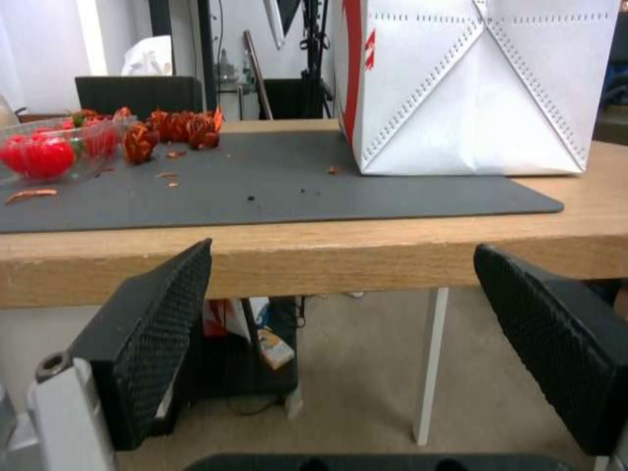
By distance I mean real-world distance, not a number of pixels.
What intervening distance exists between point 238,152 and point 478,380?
120.8 centimetres

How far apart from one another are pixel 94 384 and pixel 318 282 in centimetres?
11.0

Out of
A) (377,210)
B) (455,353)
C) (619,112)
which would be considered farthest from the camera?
(455,353)

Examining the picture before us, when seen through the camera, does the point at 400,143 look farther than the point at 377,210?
Yes

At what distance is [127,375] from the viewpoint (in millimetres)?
69

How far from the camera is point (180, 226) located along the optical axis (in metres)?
0.189

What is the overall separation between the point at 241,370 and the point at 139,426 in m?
1.176

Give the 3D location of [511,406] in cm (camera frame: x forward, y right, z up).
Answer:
(111.3, 70.7, -46.5)

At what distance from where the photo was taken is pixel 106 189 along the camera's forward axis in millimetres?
260

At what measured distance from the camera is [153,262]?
161 millimetres

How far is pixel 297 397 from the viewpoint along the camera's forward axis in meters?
1.124

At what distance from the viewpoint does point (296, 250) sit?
0.160 meters

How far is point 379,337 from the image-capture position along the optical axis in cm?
142.8

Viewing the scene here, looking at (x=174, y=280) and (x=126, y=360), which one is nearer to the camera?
(x=126, y=360)

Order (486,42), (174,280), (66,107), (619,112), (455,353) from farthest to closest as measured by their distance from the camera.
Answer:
1. (455,353)
2. (619,112)
3. (66,107)
4. (486,42)
5. (174,280)

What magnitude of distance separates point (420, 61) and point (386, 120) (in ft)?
0.144

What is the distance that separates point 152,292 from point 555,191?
0.267 metres

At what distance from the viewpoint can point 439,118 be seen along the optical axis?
0.263m

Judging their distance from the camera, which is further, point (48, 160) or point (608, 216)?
point (48, 160)

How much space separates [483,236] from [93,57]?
2.829 ft

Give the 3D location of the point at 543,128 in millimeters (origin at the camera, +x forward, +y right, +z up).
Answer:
(261, 192, 66)

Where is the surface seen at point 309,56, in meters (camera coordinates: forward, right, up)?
(1.988, -0.029, 0.841)

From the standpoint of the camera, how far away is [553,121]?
261mm
